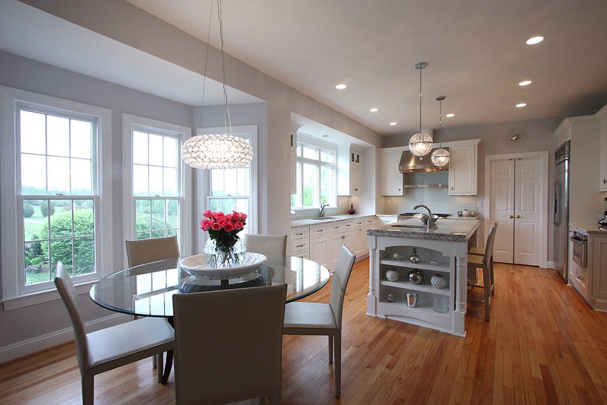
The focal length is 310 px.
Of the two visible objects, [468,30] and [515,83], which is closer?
[468,30]

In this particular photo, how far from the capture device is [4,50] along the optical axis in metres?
2.28

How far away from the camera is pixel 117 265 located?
9.94 feet

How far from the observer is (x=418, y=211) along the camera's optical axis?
680 cm

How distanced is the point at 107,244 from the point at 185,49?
195 cm

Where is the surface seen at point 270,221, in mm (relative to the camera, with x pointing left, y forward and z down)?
(383, 3611, 227)

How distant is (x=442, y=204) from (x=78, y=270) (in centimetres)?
627

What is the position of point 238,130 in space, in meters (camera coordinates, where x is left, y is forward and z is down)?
(0.77, 3.61, -0.85)

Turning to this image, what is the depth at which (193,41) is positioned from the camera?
271 centimetres

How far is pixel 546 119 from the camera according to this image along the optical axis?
5.52m

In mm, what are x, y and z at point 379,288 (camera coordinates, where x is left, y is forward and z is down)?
(-797, 3209, 896)

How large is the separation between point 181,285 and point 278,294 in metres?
0.87

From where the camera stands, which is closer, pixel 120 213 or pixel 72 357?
pixel 72 357

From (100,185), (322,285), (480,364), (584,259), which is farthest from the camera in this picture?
(584,259)

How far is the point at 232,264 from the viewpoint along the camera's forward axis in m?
2.04

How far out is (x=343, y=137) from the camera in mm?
5677

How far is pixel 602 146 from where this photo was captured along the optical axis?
4.03 m

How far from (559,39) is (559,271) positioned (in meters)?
3.74

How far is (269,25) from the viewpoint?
253 centimetres

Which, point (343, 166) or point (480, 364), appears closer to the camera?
point (480, 364)

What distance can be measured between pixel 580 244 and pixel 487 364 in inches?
98.8

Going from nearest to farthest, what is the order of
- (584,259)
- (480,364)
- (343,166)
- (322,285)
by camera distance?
(322,285) < (480,364) < (584,259) < (343,166)

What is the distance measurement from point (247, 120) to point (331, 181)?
10.3ft
